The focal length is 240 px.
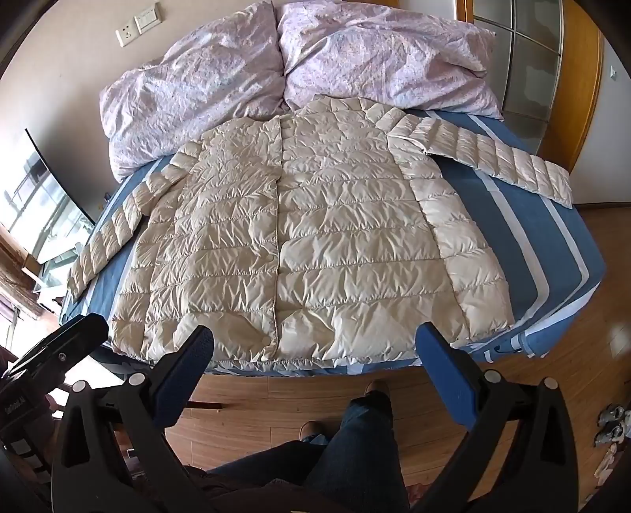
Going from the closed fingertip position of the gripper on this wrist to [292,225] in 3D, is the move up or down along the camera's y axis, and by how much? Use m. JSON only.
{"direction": "up", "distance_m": 0.080}

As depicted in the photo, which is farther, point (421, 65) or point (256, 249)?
point (421, 65)

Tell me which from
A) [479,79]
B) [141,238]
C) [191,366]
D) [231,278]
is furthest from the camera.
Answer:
[479,79]

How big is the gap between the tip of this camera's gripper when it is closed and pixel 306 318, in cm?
14.0

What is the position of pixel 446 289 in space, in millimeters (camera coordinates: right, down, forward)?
(149, 36, 246)

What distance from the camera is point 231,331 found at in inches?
10.20

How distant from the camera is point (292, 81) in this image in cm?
50.5

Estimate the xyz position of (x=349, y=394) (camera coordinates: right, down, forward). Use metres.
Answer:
(0.140, 0.554, 0.873)

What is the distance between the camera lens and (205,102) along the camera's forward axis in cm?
50.0

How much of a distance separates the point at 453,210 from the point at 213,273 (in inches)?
13.18

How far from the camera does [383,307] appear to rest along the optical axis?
0.251 m

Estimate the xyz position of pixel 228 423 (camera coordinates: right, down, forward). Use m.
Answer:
(-0.388, 0.748, 0.862)

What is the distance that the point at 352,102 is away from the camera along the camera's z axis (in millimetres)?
490

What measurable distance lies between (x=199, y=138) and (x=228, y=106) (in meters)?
0.110

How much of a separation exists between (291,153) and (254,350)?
0.346m

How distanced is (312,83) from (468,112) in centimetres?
42.9

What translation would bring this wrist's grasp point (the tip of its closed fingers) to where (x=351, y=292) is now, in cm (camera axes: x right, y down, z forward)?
(4.1, 0.3, 14.1)

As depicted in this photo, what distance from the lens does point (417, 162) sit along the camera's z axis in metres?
0.362

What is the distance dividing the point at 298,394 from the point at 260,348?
802 mm

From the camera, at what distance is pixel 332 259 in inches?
11.61

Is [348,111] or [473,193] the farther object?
[348,111]

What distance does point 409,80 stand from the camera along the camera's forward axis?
433mm

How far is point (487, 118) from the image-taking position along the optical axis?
0.471 m

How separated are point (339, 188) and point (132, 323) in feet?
1.225

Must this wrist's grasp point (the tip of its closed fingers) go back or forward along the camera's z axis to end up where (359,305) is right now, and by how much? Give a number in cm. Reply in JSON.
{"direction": "forward", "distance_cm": 13.0}

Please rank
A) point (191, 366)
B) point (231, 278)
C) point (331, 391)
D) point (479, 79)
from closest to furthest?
point (191, 366) → point (231, 278) → point (479, 79) → point (331, 391)

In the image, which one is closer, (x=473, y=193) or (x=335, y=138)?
(x=473, y=193)
